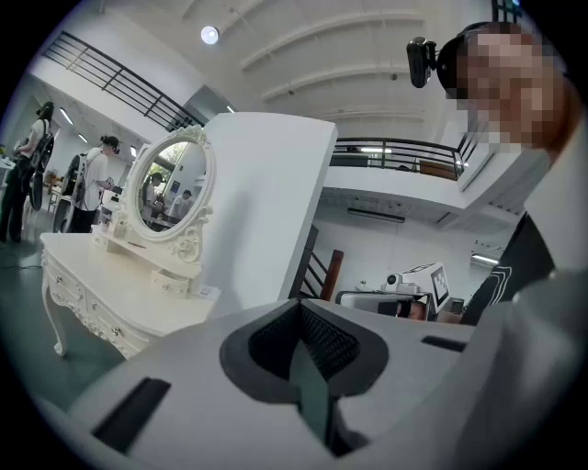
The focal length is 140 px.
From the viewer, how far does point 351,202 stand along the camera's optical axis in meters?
3.032

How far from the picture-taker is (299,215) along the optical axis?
0.743 metres

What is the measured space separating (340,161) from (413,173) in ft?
4.826

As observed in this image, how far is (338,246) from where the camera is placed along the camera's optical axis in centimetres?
329.1

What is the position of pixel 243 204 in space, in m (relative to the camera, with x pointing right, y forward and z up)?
(-0.377, 0.972, 0.213)

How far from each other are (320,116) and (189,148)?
480.3 cm

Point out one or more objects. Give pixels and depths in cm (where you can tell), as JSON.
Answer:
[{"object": "table", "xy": [120, 299]}, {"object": "small drawer", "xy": [170, 283], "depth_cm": 43.0}]

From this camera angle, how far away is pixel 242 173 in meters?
1.098

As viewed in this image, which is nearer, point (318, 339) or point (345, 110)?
point (318, 339)

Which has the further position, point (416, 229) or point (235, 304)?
point (416, 229)

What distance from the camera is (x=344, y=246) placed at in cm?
323.8

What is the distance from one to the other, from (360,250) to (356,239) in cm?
27.9

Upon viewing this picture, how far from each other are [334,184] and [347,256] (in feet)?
5.608

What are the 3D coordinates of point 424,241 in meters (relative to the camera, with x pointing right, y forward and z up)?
(2.919, 2.475, -0.198)

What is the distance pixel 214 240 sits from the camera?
1016 millimetres

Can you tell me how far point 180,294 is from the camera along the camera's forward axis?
0.446 meters

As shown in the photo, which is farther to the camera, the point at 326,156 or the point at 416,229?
the point at 416,229

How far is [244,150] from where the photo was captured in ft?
4.008
